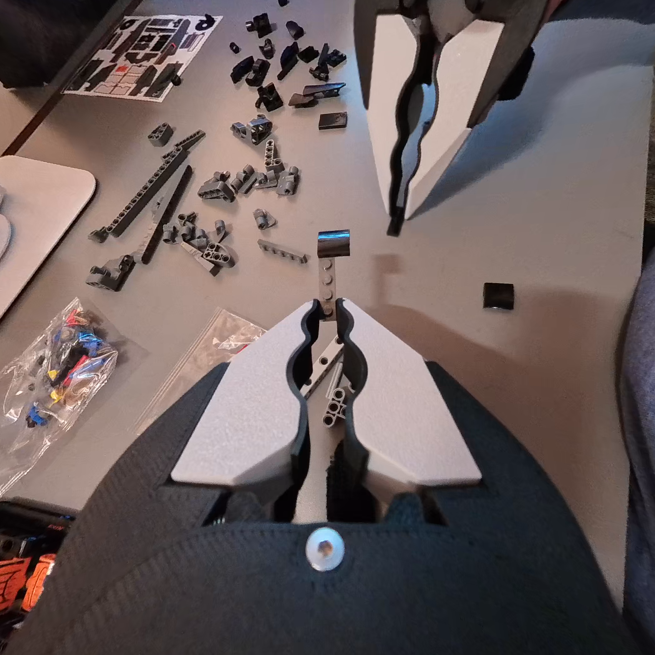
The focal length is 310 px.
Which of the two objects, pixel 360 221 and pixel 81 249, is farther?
pixel 81 249

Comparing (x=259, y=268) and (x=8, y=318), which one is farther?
(x=8, y=318)

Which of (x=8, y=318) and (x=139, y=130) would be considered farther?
(x=139, y=130)

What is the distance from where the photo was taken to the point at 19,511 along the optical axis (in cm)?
18.6

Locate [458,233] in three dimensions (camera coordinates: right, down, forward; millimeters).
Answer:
(91, -65, 215)

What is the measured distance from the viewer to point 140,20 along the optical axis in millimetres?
412

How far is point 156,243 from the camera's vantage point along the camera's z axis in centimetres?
26.1

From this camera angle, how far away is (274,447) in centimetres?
6.9

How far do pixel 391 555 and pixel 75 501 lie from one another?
232mm

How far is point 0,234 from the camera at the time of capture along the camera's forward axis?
28.9 cm

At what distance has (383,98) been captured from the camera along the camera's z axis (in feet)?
0.600

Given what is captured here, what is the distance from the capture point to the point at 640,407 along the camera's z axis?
14.8 cm

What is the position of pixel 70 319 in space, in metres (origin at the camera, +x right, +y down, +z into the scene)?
(-0.192, -0.006, 0.233)

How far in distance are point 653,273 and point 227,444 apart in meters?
0.238

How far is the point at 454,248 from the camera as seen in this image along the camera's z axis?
212 millimetres

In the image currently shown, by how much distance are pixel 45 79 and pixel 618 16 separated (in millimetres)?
579

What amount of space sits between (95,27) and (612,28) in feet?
1.955

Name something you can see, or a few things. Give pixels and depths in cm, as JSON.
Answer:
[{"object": "narrow grey studded plate", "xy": [327, 281], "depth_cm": 15.0}, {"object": "sticker sheet", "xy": [142, 57], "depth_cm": 37.8}, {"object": "grey table", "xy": [518, 205], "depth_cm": 21.5}, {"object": "black plate", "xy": [395, 225], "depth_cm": 22.6}]
